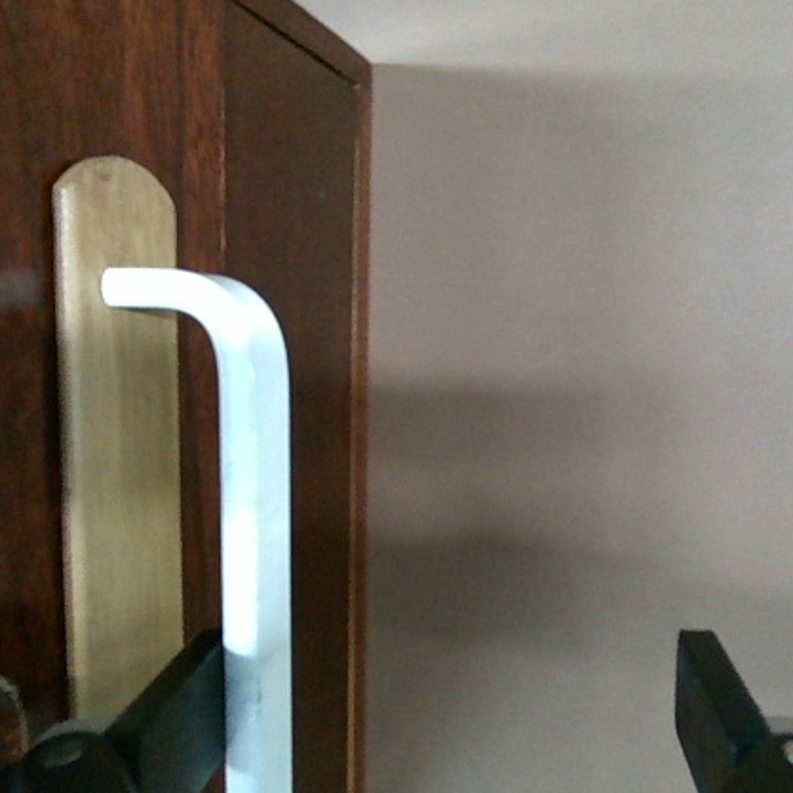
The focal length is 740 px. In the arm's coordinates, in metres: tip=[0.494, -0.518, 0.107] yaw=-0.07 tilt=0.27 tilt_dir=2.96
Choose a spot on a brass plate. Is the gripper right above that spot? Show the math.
Brass plate: at (122, 461)
Spot straight below the gripper: (560, 540)
Gap right in the picture ≈ -0.062 m
Gap up in the picture ≈ 0.050 m
Picture right, in the arm's axes = (cos(yaw), sin(yaw)) = (cos(-0.07), sin(-0.07)) = (0.998, -0.070)
Picture up, in the arm's axes = (-sin(yaw), cos(yaw)) = (0.070, 0.998)
Move = gap right × picture right + gap up × picture up = -0.062 × (0.998, -0.070) + 0.050 × (0.070, 0.998) = (-0.058, 0.054) m
New position = tip + move = (0.494, -0.518) + (-0.058, 0.054) = (0.436, -0.464) m
Length of the move = √((-0.058)² + 0.054²) = 0.079 m
Lined up (within 0.02 m)? 0.079 ≥ 0.02, so no
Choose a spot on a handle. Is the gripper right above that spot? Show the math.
Handle: at (255, 499)
Spot straight below the gripper: (560, 540)
Gap right in the picture ≈ -0.024 m
Gap up in the picture ≈ 0.045 m
Picture right, in the arm's axes = (cos(yaw), sin(yaw)) = (cos(-0.07), sin(-0.07)) = (0.998, -0.070)
Picture up, in the arm's axes = (-sin(yaw), cos(yaw)) = (0.070, 0.998)
Move = gap right × picture right + gap up × picture up = -0.024 × (0.998, -0.070) + 0.045 × (0.070, 0.998) = (-0.021, 0.047) m
New position = tip + move = (0.494, -0.518) + (-0.021, 0.047) = (0.473, -0.471) m
Length of the move = √((-0.021)² + 0.047²) = 0.051 m
Lined up (within 0.02 m)? 0.051 ≥ 0.02, so no
